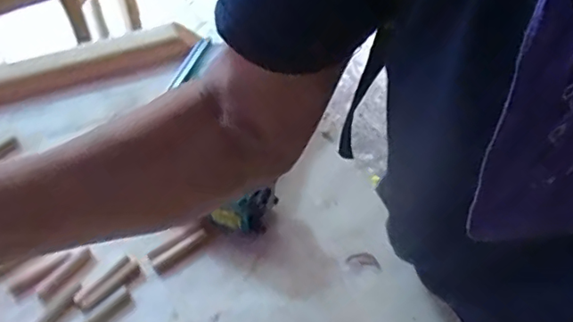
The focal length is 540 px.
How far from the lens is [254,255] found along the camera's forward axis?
50.5cm

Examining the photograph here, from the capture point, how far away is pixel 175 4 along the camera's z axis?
6.575ft

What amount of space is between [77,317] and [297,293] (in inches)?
7.59

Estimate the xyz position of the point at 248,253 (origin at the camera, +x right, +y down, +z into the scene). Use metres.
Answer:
(-0.036, 0.088, 0.505)

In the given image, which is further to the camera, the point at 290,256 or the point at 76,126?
the point at 76,126

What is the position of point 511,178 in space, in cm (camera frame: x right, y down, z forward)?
(9.4, 0.8, 22.7)

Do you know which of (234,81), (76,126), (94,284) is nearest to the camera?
(234,81)

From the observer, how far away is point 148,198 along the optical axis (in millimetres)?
363

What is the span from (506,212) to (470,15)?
85 mm

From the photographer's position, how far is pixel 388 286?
1.610 feet

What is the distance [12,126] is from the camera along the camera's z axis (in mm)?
590

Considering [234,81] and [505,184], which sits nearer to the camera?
[505,184]

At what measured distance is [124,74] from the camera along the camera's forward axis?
0.644 meters

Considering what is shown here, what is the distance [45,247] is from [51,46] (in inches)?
63.99

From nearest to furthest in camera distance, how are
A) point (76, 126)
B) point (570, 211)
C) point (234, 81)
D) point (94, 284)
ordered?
1. point (570, 211)
2. point (234, 81)
3. point (94, 284)
4. point (76, 126)

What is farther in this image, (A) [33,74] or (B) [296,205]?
(A) [33,74]

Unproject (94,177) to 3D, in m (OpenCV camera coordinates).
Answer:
(-0.123, 0.011, 0.343)

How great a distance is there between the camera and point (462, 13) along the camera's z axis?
0.227 m

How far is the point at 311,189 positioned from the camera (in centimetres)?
54.0

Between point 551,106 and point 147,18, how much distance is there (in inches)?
74.92

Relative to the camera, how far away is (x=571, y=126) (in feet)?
0.680

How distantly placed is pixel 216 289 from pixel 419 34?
0.312 m

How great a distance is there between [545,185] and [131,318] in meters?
0.361
